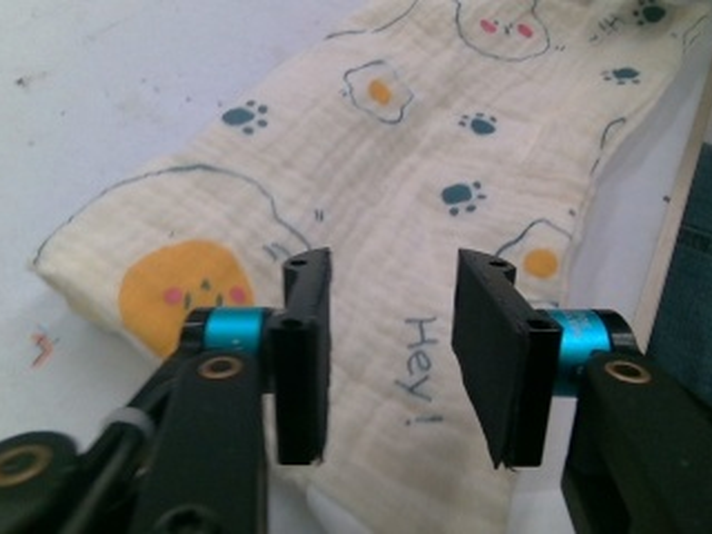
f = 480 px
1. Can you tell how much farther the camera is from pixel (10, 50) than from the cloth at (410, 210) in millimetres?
46 mm
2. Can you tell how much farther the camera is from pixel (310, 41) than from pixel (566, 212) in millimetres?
77 mm
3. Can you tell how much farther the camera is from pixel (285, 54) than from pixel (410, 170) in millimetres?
48 mm
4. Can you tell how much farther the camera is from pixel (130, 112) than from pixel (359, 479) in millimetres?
78 mm
